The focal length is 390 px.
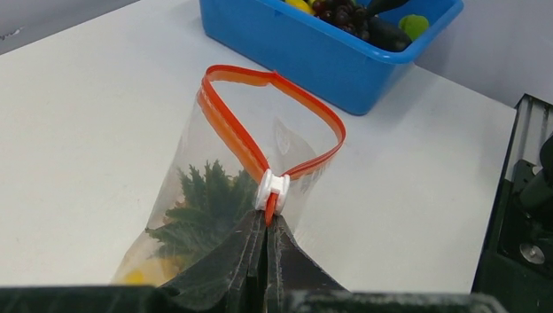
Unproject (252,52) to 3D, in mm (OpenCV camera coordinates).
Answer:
(-40, -169, 641)

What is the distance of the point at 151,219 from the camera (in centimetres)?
40.3

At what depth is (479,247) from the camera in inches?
17.95

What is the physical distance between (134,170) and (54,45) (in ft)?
0.970

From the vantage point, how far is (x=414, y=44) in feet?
1.687

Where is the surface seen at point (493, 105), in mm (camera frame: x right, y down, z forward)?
(390, -92, 690)

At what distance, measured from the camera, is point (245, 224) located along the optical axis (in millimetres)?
126

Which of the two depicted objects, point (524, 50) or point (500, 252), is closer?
point (500, 252)

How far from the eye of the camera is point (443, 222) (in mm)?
476

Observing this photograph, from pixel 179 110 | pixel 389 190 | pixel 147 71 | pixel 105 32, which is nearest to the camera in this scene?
pixel 389 190

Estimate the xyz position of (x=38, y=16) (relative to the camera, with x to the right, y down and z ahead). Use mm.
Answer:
(-388, -228, 638)

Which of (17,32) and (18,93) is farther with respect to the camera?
(17,32)

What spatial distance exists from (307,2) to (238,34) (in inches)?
5.41

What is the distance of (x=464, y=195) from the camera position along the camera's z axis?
51.5 centimetres

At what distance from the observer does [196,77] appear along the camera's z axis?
601 millimetres

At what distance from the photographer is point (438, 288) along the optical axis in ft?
1.334

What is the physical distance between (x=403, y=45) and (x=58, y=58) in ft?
1.668

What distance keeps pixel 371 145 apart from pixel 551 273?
26.7cm

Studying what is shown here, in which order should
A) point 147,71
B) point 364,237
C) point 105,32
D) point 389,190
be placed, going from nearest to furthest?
1. point 364,237
2. point 389,190
3. point 147,71
4. point 105,32

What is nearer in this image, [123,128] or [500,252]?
[500,252]

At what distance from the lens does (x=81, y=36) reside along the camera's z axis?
631mm

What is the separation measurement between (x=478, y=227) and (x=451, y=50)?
0.413 m

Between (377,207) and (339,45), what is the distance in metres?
0.218
